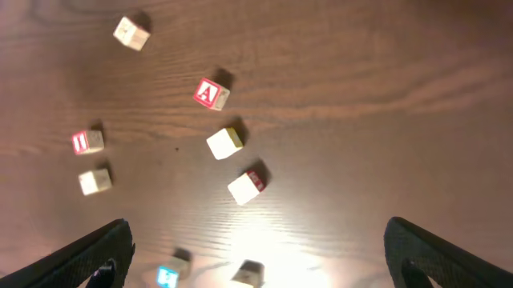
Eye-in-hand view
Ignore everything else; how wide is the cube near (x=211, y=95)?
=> Around 4.1 cm
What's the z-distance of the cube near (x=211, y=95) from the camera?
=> Around 32.7 cm
